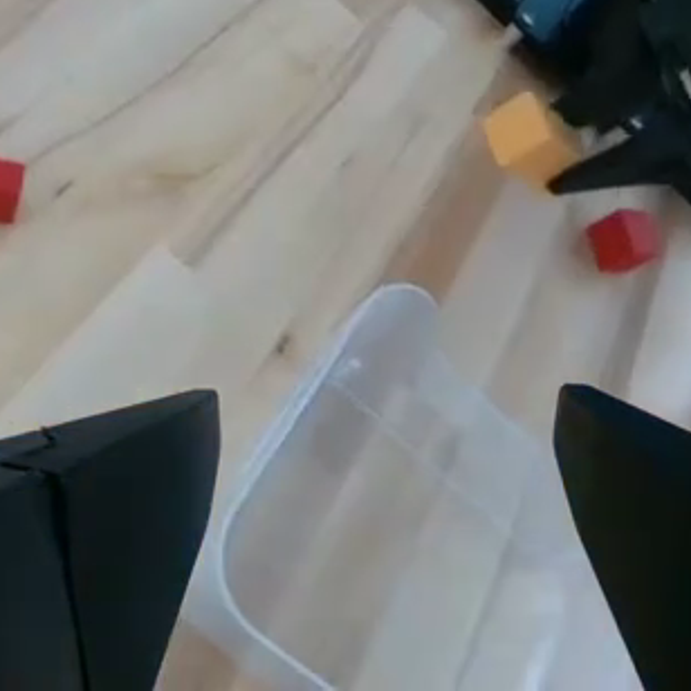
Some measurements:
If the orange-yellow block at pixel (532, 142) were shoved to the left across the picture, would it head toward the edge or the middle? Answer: the middle
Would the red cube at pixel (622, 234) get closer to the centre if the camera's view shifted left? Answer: no
